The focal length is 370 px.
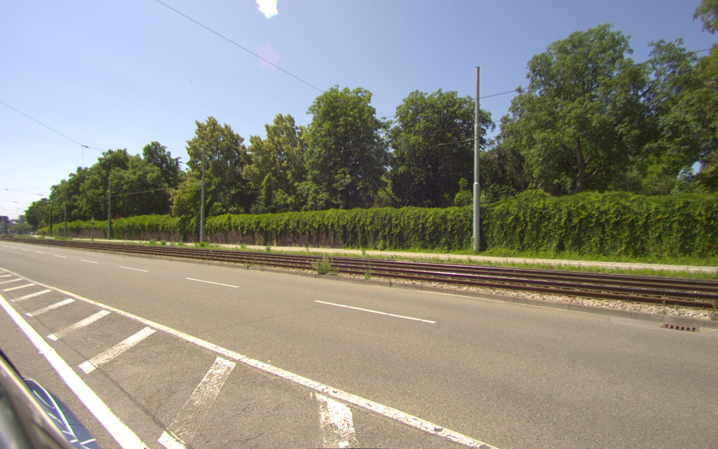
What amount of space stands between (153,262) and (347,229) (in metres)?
13.2

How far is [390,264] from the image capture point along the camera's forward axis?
17881 mm

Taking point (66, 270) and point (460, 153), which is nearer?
point (66, 270)

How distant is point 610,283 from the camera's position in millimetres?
11018

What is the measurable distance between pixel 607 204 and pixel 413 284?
1260cm

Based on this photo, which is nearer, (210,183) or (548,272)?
(548,272)

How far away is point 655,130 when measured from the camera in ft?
73.6

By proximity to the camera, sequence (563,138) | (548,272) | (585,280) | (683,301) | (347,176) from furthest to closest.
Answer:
(347,176)
(563,138)
(548,272)
(585,280)
(683,301)

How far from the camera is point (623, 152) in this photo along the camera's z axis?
24822mm

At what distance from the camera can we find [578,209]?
59.2 feet

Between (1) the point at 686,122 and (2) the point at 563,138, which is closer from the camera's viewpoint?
(1) the point at 686,122

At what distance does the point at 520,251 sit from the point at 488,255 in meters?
1.62

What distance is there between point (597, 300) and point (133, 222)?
59.8m

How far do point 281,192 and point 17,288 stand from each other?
30567mm

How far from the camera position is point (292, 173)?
42892mm

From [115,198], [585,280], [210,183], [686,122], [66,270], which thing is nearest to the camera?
[585,280]

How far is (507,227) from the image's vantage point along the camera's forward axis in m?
20.2

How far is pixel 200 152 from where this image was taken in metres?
48.2

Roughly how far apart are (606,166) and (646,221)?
33.7ft

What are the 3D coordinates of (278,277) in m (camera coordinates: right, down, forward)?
(-2.54, 1.79, 12.56)

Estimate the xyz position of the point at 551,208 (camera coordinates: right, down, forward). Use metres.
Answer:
(10.02, -0.73, 18.90)

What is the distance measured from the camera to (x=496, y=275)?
13.1 m

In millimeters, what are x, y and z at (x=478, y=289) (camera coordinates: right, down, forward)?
(3348, 1730, 9962)
